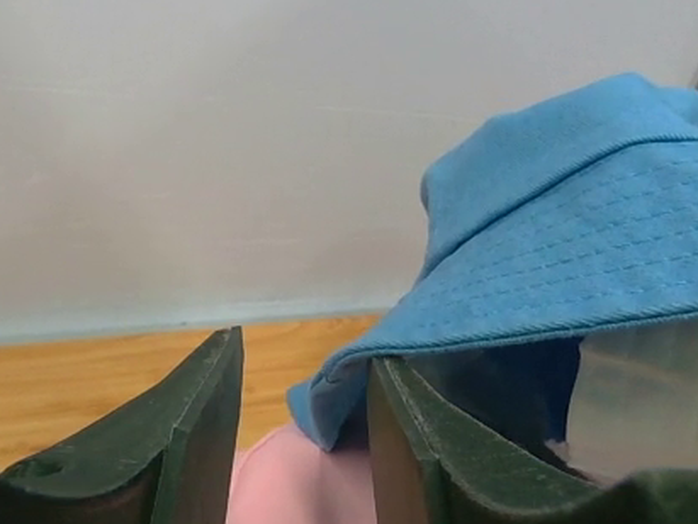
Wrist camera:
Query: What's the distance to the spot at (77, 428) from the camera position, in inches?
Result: Approximately 21.0 inches.
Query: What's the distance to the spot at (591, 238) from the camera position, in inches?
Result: Approximately 5.3 inches.
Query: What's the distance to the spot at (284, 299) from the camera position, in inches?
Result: Approximately 29.7 inches.
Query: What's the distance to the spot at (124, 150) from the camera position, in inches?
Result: Approximately 22.9 inches.
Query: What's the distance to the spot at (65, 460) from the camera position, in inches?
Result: Approximately 2.9 inches.
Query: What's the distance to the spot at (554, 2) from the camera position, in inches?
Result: Approximately 27.8 inches.
